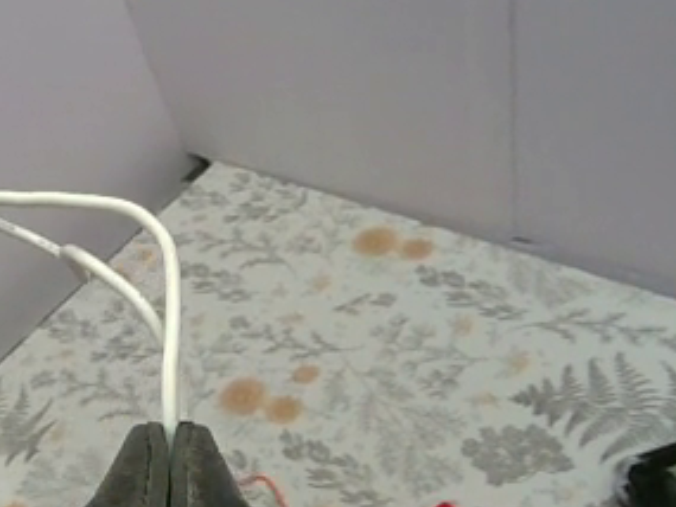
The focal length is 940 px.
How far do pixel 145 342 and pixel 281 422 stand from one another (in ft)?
0.559

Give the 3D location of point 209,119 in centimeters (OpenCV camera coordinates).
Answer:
(-13.7, -14.1, 99.2)

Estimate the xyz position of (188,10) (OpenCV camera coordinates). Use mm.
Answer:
(-144, -231, 899)

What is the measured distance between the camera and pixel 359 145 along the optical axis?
0.883 metres

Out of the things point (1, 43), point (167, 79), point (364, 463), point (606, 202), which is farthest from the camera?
point (167, 79)

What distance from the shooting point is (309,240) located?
0.895 meters

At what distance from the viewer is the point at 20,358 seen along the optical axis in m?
0.851

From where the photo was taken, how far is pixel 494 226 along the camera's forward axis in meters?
0.846

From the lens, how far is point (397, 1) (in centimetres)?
75.1

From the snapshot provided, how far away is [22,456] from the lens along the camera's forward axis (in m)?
0.760

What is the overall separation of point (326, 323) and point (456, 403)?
143mm

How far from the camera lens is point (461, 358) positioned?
2.472ft

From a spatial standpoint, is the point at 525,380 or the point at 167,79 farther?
the point at 167,79

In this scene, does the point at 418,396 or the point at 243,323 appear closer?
the point at 418,396

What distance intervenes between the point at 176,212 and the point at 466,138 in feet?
1.067

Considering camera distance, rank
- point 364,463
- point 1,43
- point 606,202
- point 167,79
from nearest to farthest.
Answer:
1. point 364,463
2. point 606,202
3. point 1,43
4. point 167,79

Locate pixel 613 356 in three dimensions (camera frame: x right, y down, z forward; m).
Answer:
(0.201, 0.078, 0.730)

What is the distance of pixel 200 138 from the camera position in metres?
1.023

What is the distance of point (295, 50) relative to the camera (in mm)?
850

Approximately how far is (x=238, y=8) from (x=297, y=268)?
0.794ft

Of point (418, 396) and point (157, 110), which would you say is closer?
point (418, 396)

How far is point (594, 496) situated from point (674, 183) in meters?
0.233

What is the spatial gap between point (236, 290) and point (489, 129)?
263 mm
